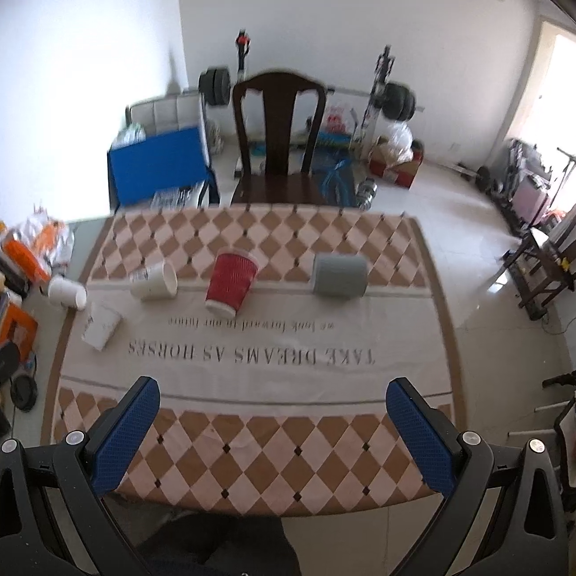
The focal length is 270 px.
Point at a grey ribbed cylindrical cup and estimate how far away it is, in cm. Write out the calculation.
Location: (339, 274)
Edges: (312, 274), (367, 277)
Span in pixels = sqrt((367 - 312)^2 + (277 - 274)^2) = 55 px
Physical span: about 10.6 cm
Depth = focal length * physical span / span in pixels = 270 * 10.6 / 55 = 52.0 cm
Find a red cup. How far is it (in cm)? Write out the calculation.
Location: (235, 266)
Edges: (212, 275), (248, 290)
Span in pixels = sqrt((248 - 212)^2 + (290 - 275)^2) = 39 px
Physical span: about 7.5 cm
Depth = focal length * physical span / span in pixels = 270 * 7.5 / 39 = 51.9 cm
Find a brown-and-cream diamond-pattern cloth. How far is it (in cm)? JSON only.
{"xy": [216, 462], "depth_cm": 40.4}
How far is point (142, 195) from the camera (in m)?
1.116
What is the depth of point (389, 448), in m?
0.414
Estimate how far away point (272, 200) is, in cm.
121.4
